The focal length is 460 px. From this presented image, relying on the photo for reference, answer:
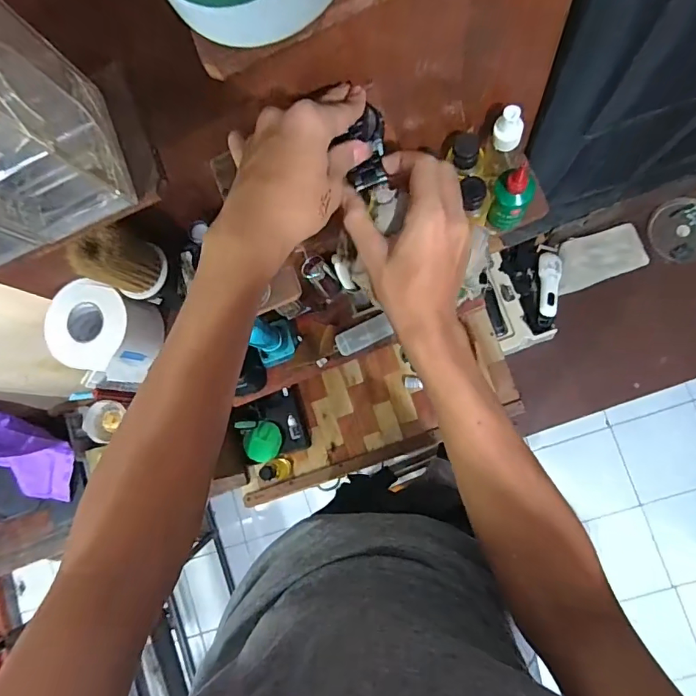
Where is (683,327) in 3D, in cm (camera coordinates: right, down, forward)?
(70.7, -4.1, 95.0)

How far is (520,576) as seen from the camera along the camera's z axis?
1.001ft

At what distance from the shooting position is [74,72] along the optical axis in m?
0.279

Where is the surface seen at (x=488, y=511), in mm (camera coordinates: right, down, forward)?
(103, 120, 324)

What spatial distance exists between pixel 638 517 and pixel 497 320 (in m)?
1.162

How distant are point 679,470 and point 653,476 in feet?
0.277

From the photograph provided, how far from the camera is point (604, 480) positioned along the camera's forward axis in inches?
64.17

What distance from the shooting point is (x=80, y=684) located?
0.225 m

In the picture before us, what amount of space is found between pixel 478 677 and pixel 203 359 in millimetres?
237

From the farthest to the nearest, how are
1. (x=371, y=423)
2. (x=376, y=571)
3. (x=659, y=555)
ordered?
(x=659, y=555) > (x=371, y=423) > (x=376, y=571)

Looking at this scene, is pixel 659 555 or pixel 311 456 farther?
pixel 659 555

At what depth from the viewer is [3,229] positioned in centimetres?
26.3

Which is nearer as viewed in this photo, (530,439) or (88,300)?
(88,300)

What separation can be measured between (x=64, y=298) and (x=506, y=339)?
78.9 centimetres

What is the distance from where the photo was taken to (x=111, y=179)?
26.7cm

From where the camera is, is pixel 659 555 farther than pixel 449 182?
Yes

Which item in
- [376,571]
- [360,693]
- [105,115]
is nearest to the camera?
[360,693]

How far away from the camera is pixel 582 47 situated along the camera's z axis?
1.367ft

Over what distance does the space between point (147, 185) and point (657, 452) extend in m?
1.832

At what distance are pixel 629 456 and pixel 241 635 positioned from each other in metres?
1.668

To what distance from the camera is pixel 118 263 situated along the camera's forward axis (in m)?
0.405

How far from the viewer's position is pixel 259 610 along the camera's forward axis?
0.373 meters

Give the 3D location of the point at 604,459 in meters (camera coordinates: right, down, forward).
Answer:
(0.947, 0.413, 1.637)
